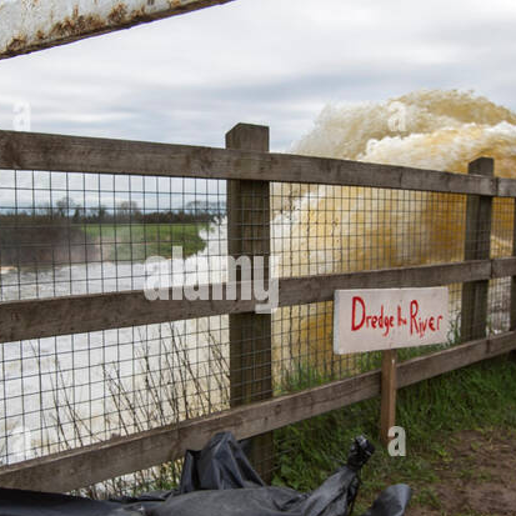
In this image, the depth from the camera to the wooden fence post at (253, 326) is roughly 290 centimetres.
